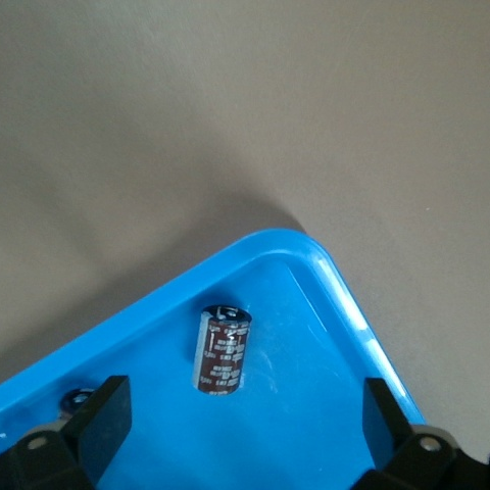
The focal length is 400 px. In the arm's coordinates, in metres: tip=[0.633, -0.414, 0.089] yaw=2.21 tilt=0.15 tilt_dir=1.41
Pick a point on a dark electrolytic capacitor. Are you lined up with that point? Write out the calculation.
Dark electrolytic capacitor: pixel (224, 324)
Where the gripper would land: (242, 337)
Offset right in the picture ≈ -0.010 m
Offset up in the picture ≈ 0.009 m
Picture right, in the arm's axes = (cos(yaw), sin(yaw)) = (cos(2.21), sin(2.21)) = (-0.597, 0.803)
Picture up, in the arm's axes = (-sin(yaw), cos(yaw)) = (-0.803, -0.597)
Move = offset right × picture right + offset up × picture up = -0.010 × (-0.597, 0.803) + 0.009 × (-0.803, -0.597) = (-0.001, -0.013) m
New position = tip + move = (0.633, -0.414) + (-0.001, -0.013) = (0.632, -0.427) m
Length of the move = √((-0.001)² + (-0.013)²) = 0.013 m
Lined up (within 0.02 m)? 0.013 < 0.02, so yes
